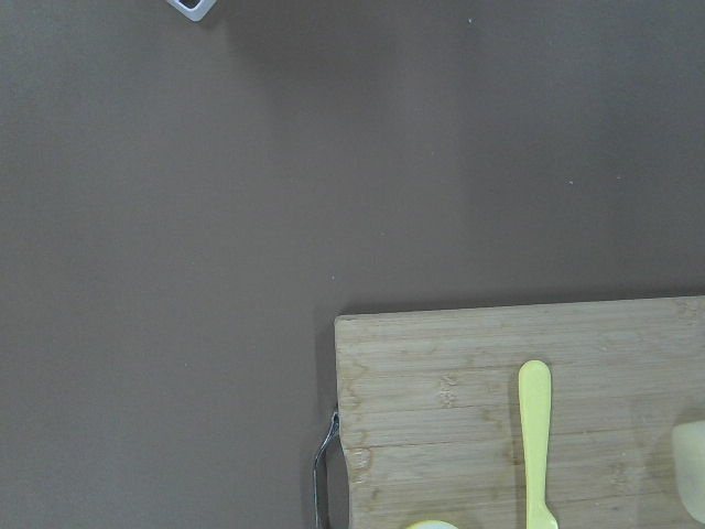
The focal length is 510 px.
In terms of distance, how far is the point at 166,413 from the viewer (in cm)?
34.1

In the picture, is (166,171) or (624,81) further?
(624,81)

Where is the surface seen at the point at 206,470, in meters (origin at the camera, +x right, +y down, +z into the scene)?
(-0.098, 0.135, 0.342)

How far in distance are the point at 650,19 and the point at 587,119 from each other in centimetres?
9.1

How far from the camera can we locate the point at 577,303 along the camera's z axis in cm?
35.0

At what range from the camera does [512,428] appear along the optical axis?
1.126ft

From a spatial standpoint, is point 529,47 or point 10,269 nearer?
point 10,269

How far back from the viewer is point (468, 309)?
35.7 centimetres

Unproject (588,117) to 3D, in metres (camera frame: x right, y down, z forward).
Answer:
(0.170, -0.108, 0.368)

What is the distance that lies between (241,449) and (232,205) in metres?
0.16

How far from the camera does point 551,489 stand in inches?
13.57

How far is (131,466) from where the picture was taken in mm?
338

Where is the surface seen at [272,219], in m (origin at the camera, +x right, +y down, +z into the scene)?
(-0.055, -0.033, 0.350)

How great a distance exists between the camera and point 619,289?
36.6cm

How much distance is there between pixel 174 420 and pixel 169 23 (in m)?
0.27

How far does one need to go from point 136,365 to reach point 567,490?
0.990ft

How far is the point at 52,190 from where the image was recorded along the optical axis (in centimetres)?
34.0

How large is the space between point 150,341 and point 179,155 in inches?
4.95

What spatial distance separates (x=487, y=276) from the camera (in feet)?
1.18

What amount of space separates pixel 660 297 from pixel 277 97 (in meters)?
0.31

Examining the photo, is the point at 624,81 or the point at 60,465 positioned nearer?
the point at 60,465
